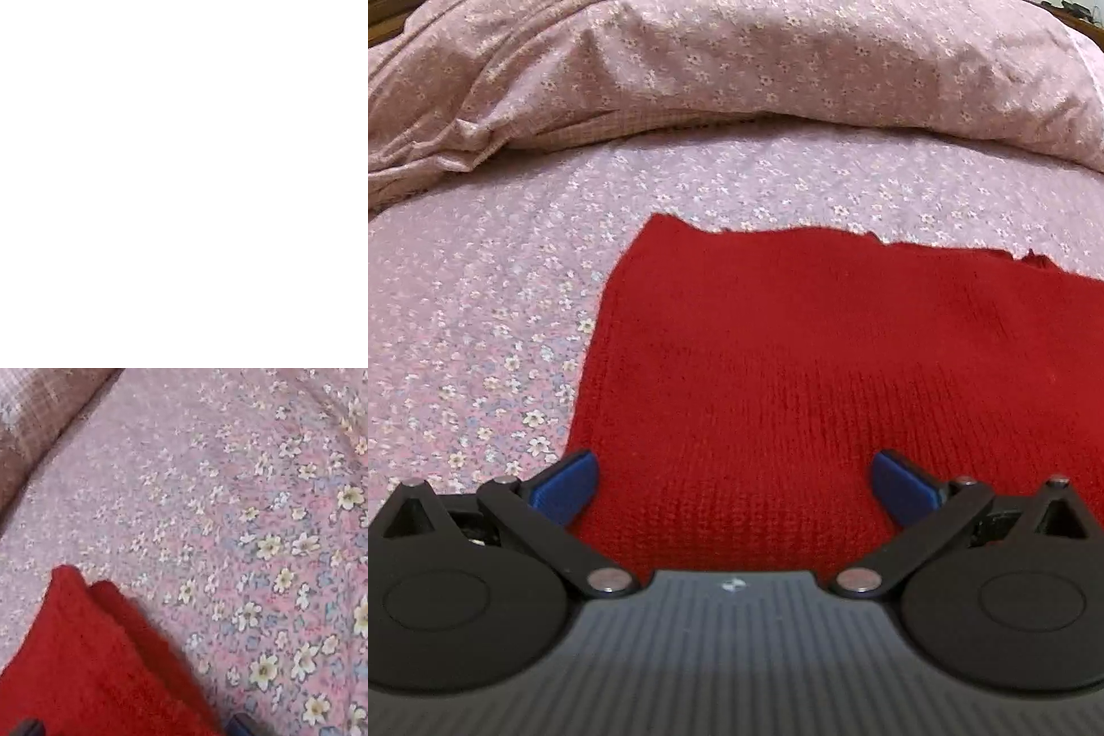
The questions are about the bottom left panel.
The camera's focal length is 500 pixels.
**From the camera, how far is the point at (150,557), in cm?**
approx. 25.3 cm

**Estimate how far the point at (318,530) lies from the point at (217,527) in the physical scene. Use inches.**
approx. 2.4 in

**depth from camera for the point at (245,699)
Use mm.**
approx. 156 mm

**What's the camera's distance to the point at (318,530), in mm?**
approx. 173 mm

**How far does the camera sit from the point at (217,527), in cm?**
approx. 22.4 cm

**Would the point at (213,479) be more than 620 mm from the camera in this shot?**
no

